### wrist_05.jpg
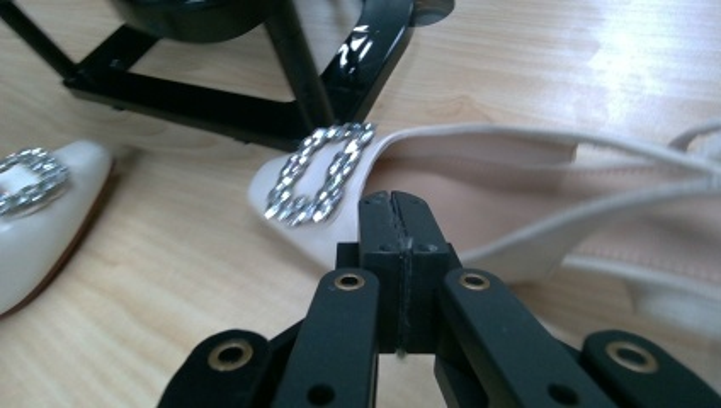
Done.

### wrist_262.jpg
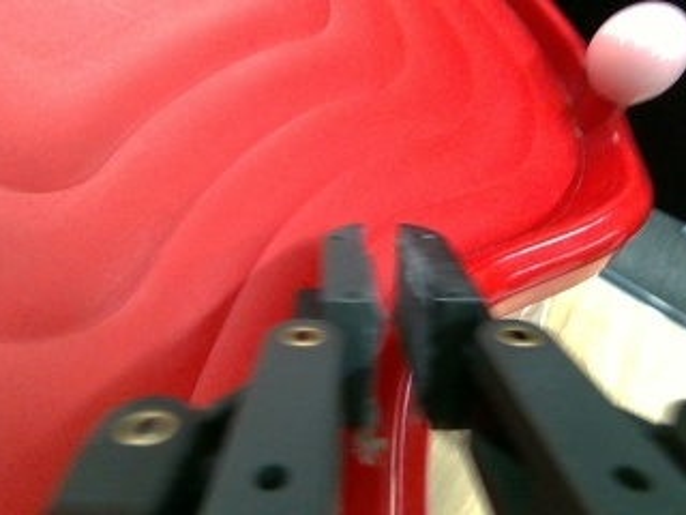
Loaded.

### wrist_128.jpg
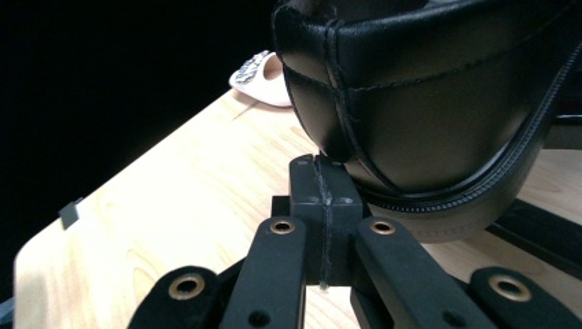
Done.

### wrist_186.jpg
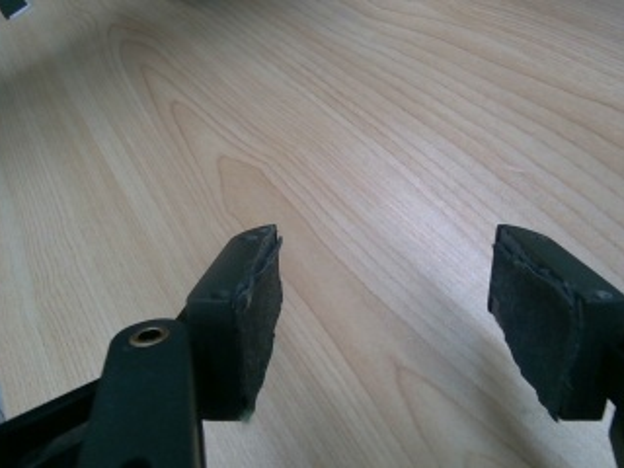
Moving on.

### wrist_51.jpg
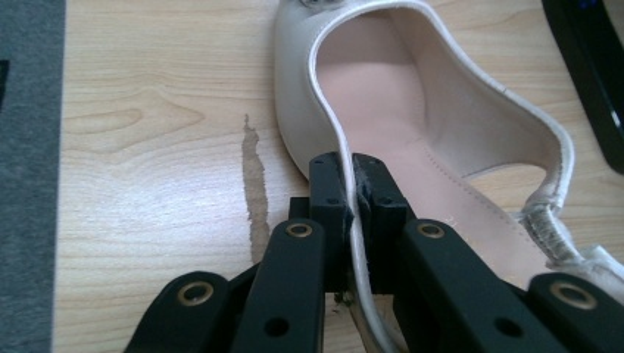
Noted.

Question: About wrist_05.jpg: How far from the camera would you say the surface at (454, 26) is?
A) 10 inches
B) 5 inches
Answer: A

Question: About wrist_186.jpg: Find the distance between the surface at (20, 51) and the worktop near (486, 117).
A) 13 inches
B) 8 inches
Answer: A

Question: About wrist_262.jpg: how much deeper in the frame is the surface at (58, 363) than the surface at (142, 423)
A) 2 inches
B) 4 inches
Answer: A

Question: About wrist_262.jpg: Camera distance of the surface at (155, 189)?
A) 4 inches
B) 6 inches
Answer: B

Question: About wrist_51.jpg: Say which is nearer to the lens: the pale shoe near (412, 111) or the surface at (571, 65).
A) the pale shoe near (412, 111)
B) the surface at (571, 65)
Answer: A

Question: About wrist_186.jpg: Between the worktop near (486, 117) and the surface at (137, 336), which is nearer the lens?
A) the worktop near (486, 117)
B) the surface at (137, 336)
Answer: B

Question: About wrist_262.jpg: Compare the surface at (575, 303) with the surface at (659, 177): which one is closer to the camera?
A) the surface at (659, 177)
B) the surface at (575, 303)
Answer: B

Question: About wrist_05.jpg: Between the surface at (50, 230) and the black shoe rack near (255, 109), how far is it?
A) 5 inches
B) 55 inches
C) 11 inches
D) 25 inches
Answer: A

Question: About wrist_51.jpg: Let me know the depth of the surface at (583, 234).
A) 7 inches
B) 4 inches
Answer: A

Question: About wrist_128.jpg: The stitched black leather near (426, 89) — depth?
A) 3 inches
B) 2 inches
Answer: A

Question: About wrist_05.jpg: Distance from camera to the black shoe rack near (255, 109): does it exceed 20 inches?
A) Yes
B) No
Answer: B

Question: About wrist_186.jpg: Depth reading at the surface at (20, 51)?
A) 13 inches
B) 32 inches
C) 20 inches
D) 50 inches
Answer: A

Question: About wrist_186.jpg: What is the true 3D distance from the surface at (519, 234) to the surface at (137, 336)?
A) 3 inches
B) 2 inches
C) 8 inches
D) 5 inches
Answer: A

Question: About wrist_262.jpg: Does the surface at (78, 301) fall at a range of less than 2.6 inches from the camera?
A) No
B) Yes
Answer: A

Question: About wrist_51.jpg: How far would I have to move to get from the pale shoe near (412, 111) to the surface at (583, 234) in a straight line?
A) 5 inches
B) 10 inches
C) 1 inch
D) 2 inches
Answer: A

